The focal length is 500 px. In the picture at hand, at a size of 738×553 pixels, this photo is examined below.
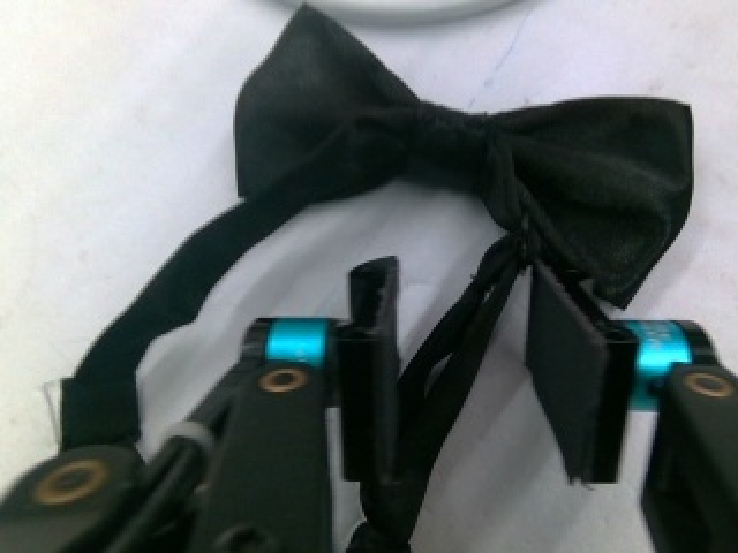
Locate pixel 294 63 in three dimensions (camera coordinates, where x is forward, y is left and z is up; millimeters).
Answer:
(114, 16, 48)

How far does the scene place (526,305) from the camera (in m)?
0.111

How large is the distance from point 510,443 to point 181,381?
76mm

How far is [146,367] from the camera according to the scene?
0.122 metres

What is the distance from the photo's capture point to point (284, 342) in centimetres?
7.9

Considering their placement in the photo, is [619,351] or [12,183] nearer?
[619,351]

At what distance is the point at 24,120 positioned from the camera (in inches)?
5.50

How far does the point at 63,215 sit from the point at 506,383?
116 mm

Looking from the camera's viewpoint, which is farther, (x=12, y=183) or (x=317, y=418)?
(x=12, y=183)

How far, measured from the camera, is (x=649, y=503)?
0.069 metres

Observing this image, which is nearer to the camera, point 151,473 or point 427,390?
point 151,473

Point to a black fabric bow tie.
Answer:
(469, 162)

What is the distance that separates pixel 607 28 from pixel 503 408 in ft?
0.322

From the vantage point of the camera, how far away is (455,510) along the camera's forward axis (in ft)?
0.347

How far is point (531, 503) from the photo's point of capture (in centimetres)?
10.4

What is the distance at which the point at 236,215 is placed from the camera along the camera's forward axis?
107 mm

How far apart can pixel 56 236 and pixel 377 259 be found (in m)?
0.081

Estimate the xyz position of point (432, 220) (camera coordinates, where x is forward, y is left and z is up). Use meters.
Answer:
(0.118, -0.015, 0.013)
